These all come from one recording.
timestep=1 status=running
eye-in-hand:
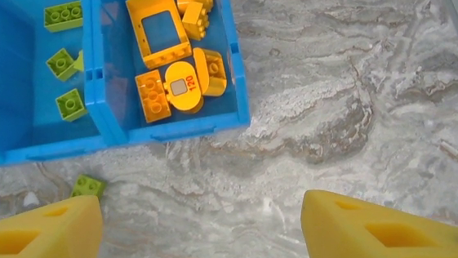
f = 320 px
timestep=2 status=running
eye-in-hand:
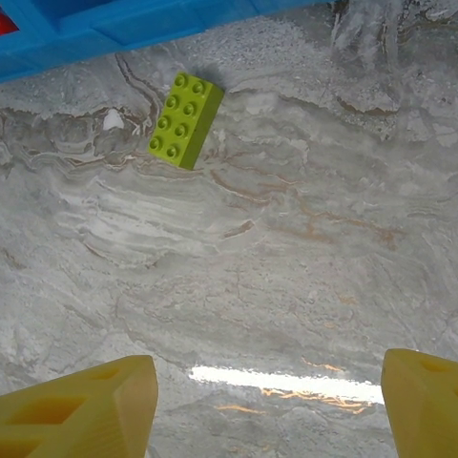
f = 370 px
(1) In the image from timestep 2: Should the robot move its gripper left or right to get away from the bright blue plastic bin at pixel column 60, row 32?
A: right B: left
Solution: A
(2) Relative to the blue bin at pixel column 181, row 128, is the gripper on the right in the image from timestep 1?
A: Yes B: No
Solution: A
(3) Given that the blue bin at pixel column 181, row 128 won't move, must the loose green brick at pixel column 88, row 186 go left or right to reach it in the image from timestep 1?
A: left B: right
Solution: B
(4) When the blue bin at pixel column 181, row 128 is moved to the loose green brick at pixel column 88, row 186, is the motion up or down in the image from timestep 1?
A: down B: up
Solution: A
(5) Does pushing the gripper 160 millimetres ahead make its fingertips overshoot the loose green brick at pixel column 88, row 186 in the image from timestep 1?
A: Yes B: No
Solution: B
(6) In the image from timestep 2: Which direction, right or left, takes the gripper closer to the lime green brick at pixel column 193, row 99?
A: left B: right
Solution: A
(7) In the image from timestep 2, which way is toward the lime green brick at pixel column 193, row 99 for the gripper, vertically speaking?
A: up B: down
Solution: A
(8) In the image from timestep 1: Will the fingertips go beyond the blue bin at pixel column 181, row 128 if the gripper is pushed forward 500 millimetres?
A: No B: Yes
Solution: B
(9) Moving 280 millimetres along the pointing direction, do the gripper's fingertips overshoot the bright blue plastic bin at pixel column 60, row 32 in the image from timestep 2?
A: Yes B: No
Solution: A
